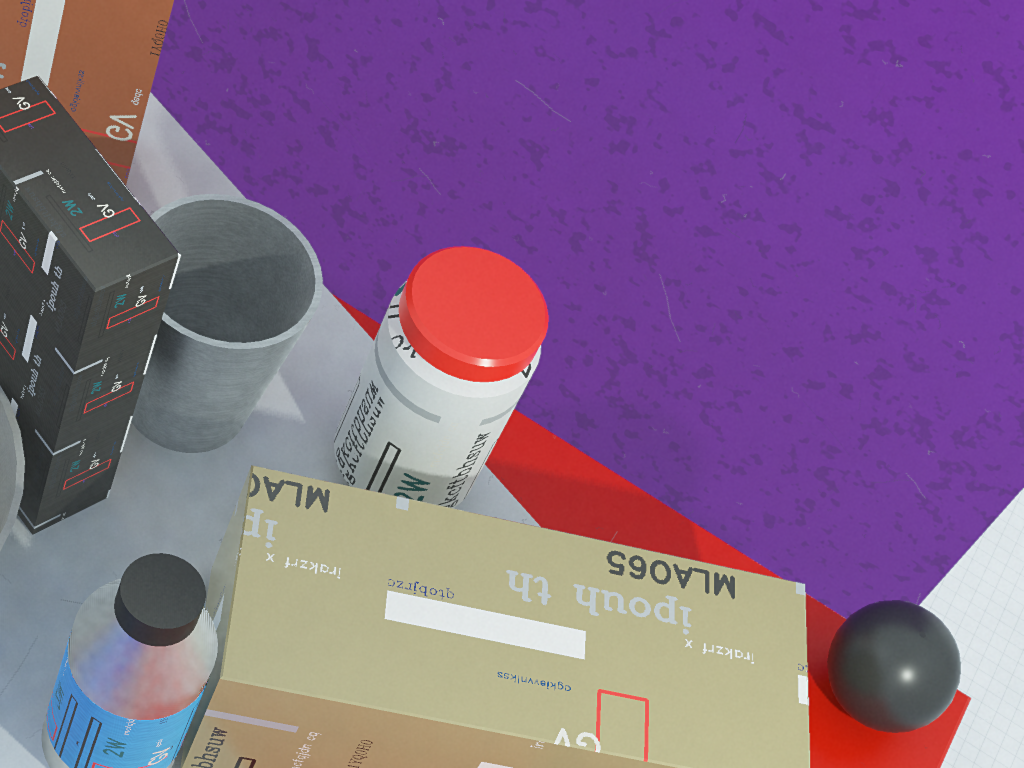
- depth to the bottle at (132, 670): 0.798 m
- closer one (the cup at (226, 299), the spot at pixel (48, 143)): the spot at pixel (48, 143)
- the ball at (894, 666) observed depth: 0.953 m
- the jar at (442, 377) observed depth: 0.901 m
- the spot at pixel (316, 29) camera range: 1.317 m
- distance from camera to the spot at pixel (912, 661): 0.953 m
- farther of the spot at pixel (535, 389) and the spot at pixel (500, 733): the spot at pixel (535, 389)
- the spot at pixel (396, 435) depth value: 0.934 m
